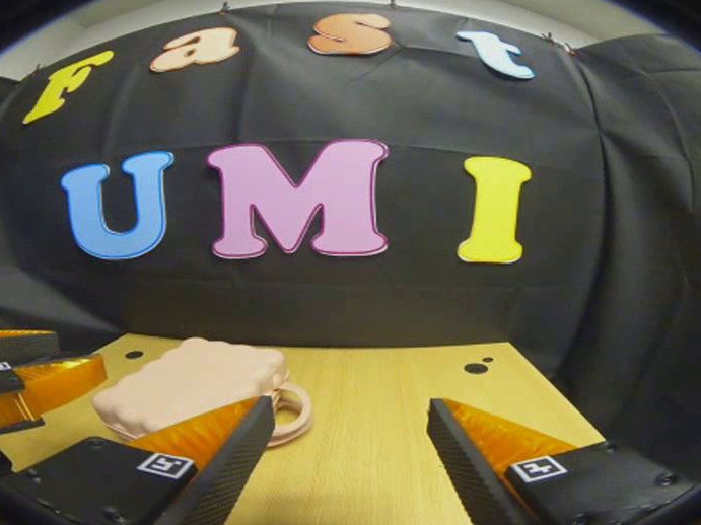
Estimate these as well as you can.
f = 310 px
Query: Given the spot at [371, 142] and the spot at [602, 261], return the one closer to the camera.
A) the spot at [602, 261]
B) the spot at [371, 142]
Result: B)
Query: Compared with the spot at [587, 226], is the spot at [318, 74] farther from the camera?
A) No
B) Yes
Result: A)
Query: How far is it from the spot at [430, 111] over to the spot at [318, 74]?
A) 250mm
B) 476mm
C) 132mm
Result: A)
Query: I need the actual distance from the spot at [371, 142] to the spot at [294, 126], not the on-screen one.
A) 83mm
B) 158mm
Result: B)
Query: Where along the depth axis is the spot at [294, 126], counting from the camera?
A) 1147mm
B) 549mm
Result: B)
Query: camera to the spot at [348, 119] distance pls
A) 550mm
B) 147mm
C) 284mm
Result: A)
Query: If you measured straight from the spot at [587, 226] to the spot at [348, 119] with a ruler, what would you get?
A) 442mm
B) 678mm
C) 288mm
Result: B)
Query: What depth does the camera see the spot at [430, 111] at?
A) 1078mm
B) 279mm
C) 549mm
Result: C)
